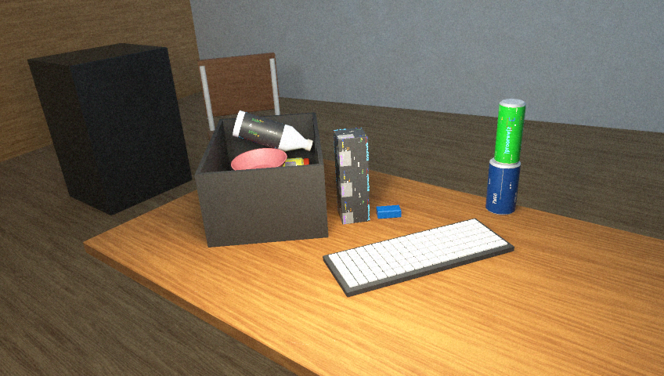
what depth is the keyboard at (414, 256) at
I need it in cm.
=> 95.7
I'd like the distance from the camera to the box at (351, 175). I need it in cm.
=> 106.7
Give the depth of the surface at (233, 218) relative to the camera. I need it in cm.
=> 103.2
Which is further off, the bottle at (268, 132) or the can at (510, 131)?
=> bottle
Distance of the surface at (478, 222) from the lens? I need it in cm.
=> 106.6
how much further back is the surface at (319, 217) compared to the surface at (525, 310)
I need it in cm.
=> 22.5
